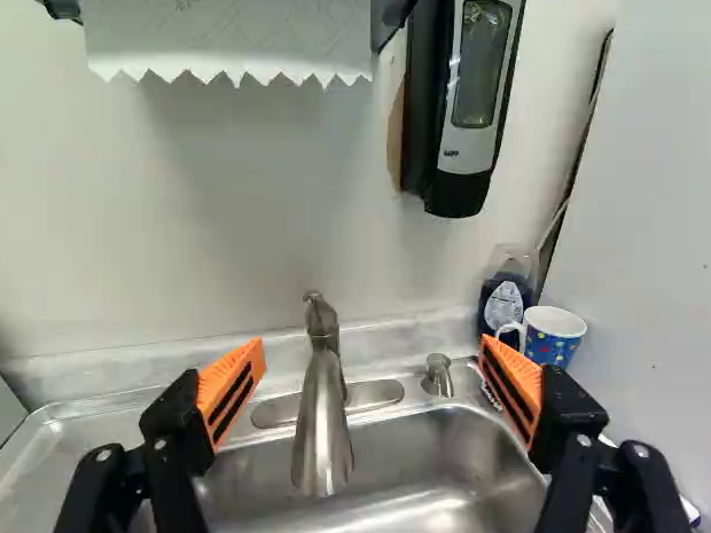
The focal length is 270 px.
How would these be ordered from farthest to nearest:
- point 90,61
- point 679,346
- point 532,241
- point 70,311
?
point 532,241
point 70,311
point 679,346
point 90,61

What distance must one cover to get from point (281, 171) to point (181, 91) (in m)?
0.15

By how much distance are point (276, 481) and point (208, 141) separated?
0.53 m

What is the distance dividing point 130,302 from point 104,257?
0.08 metres

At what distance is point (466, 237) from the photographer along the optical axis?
508mm

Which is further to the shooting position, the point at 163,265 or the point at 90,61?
the point at 163,265

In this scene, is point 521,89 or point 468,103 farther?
point 521,89

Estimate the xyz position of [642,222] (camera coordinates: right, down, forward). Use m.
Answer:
(0.374, -0.057, 0.333)

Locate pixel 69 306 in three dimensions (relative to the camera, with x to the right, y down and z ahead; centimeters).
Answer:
(-44.5, 6.3, 43.7)

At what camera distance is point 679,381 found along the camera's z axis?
29.3cm

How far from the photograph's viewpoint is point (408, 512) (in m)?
0.46

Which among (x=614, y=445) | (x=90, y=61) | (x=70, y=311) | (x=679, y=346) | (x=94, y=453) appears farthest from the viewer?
(x=70, y=311)

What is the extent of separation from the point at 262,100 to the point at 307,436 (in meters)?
0.40

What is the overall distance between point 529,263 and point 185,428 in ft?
1.69

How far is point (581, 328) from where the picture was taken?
1.337 feet

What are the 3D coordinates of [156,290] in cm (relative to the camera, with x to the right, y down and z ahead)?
(-31.9, 4.0, 45.4)

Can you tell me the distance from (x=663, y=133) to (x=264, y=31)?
446 millimetres

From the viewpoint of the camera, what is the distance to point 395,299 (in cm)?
53.9

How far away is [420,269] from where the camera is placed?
52.2 centimetres

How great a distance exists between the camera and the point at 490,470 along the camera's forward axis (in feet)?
1.42

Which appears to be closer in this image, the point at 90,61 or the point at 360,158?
the point at 90,61

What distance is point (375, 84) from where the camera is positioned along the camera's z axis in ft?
1.29

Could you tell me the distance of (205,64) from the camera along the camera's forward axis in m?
0.21
